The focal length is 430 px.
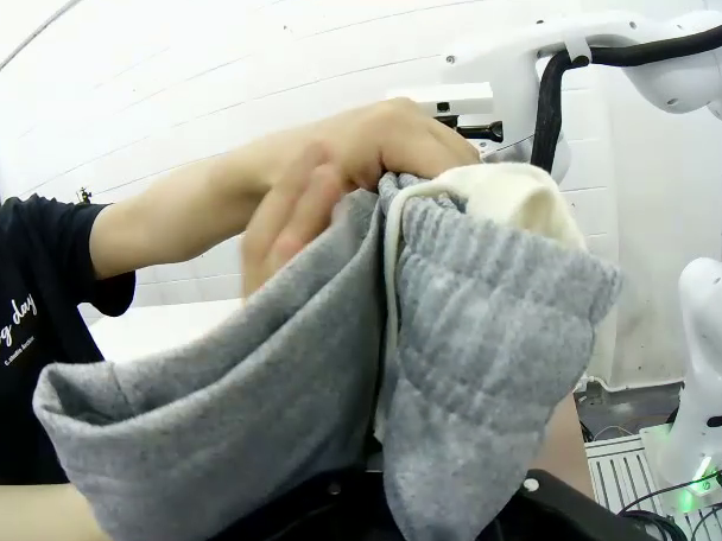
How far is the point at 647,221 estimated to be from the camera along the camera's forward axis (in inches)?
57.88

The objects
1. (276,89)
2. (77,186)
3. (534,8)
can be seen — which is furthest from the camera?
(77,186)

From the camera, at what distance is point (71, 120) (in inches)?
74.34

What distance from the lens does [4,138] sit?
6.695 ft

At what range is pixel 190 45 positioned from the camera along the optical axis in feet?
5.399

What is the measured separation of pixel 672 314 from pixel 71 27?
3342 millimetres

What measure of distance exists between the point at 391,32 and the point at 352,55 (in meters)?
0.180

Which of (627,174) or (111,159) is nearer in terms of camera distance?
(627,174)

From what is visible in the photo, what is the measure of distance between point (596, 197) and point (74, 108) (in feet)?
8.497

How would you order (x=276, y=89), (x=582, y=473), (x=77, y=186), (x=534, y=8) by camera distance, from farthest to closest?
(x=77, y=186)
(x=276, y=89)
(x=534, y=8)
(x=582, y=473)

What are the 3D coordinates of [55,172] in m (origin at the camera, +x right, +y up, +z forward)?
(-1.796, 0.584, 2.032)

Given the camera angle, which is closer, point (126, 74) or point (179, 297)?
point (126, 74)

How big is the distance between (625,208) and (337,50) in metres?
1.305

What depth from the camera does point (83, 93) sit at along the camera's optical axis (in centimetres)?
181.9

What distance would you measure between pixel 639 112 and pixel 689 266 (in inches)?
43.56

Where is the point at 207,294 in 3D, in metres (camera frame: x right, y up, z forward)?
(-0.766, -0.120, 2.048)

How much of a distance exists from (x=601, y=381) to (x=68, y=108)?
10.118 feet

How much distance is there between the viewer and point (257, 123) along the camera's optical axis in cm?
172.1

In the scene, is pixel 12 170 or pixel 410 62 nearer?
pixel 410 62

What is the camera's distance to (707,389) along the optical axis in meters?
0.492

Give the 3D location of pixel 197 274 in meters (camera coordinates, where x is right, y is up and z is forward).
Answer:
(-0.808, -0.019, 2.024)

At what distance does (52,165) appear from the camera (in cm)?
202.0

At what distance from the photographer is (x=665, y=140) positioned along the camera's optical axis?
1.340 metres
